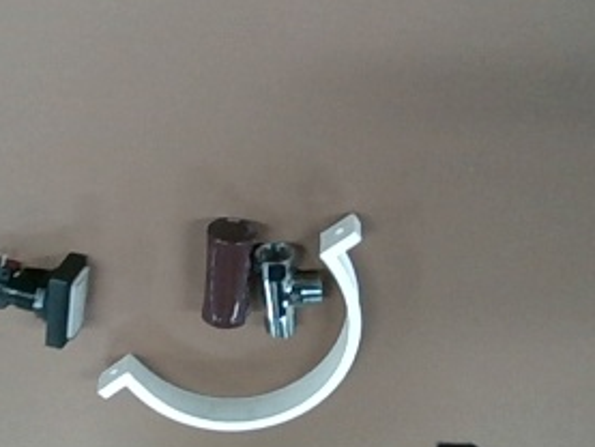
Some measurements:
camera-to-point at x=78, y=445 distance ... 578 mm.
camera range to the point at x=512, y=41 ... 454 mm.
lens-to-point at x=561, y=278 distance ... 526 mm.
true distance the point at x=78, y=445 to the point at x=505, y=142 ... 351 mm.
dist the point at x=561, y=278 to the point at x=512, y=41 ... 157 mm.
